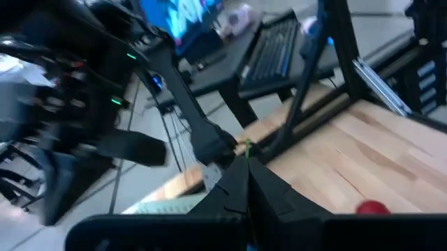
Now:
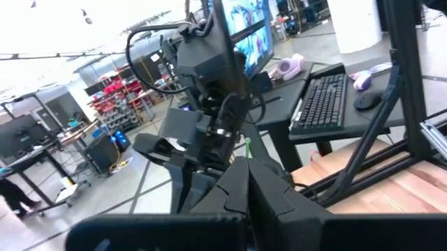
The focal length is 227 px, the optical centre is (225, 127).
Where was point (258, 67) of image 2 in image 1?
[203, 26]
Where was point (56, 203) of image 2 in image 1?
[37, 197]
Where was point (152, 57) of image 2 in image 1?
hidden
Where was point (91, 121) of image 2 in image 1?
hidden
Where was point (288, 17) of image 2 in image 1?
out of view
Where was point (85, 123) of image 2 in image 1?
hidden
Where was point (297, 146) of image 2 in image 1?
[249, 102]
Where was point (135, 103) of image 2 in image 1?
hidden
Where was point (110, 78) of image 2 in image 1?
hidden
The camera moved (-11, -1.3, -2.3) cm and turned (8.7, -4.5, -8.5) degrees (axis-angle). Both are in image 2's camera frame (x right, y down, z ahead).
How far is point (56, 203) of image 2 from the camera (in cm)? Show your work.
Match in image 1: (37, 197)
Lens distortion: small
Without the rotation = (37, 197) rotated by (-8.7, 4.5, 8.5) degrees = (47, 203)
Parallax in x = 47 - 56 = -9 px, too small to triangulate
Depth by eye ≈ 348.3 cm
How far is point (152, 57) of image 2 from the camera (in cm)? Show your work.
Match in image 1: hidden, so can't triangulate
Depth by eye ≈ 452.7 cm
